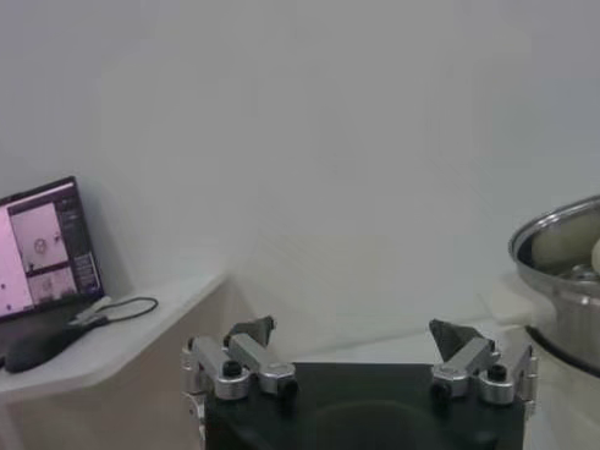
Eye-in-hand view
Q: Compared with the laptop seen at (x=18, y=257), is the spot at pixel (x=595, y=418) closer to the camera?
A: Yes.
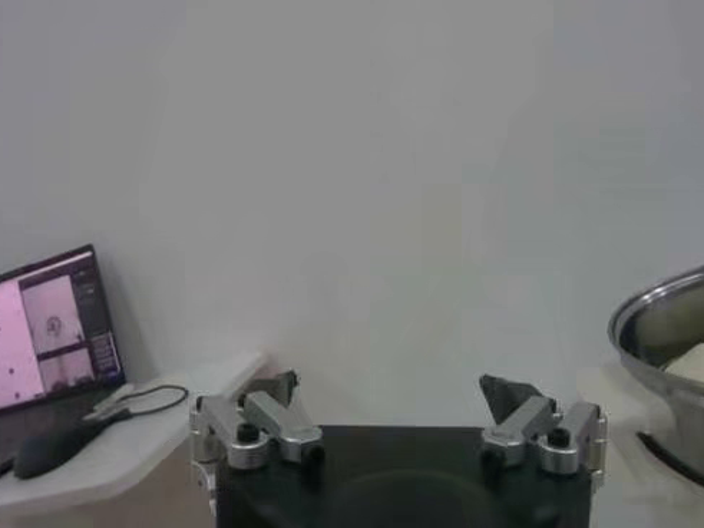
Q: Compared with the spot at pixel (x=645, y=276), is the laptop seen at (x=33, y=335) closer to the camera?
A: No.
